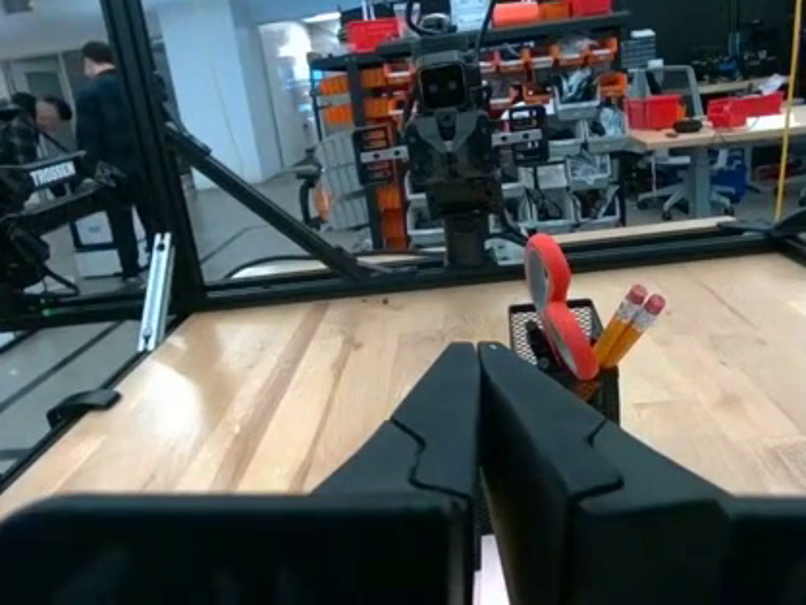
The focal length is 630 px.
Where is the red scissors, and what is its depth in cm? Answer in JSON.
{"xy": [548, 270], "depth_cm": 28.6}
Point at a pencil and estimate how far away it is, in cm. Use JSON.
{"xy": [608, 345], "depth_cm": 28.5}
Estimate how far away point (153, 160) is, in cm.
72.0
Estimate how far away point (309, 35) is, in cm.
463.8
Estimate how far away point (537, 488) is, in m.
0.07
